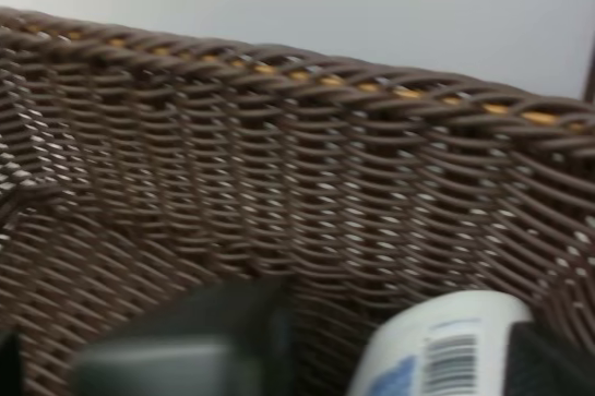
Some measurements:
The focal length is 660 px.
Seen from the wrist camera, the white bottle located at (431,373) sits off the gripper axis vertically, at 3 cm down.
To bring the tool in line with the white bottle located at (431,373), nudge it right.
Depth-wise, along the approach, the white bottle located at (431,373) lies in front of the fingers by 4 cm.
